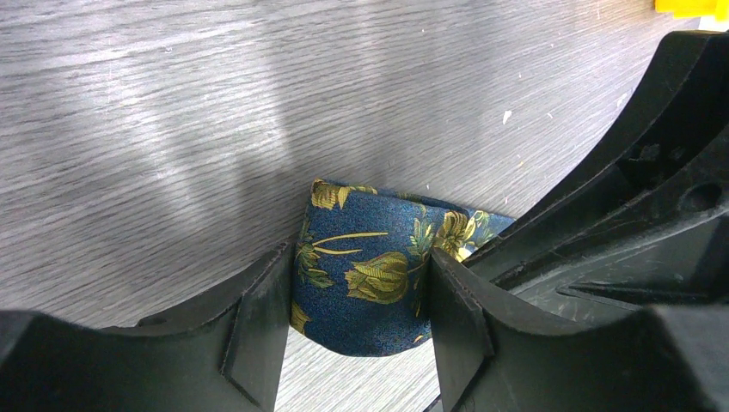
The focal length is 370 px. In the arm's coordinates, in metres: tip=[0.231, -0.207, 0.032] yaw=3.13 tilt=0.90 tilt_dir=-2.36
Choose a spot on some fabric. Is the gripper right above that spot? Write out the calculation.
Fabric: at (373, 229)
Going straight down, the gripper lands at: (325, 237)
Error right in the image ≈ -0.015 m (measured in the arm's xy plane; from this camera angle, the point appears right of the landing spot)
Error up in the image ≈ 0.020 m
Image right, in the arm's axes = (cos(yaw), sin(yaw)) = (cos(3.13), sin(3.13)) = (-1.000, 0.012)
Image up, in the arm's axes = (-sin(yaw), cos(yaw)) = (-0.012, -1.000)
Move = error right × image right + error up × image up = -0.015 × (-1.000, 0.012) + 0.020 × (-0.012, -1.000) = (0.015, -0.020) m
New position = tip + move = (0.231, -0.207) + (0.015, -0.020) = (0.246, -0.227) m
Distance to move = √(0.015² + (-0.020)²) = 0.025 m
Lined up (within 0.02 m)? 0.025 ≥ 0.02, so no
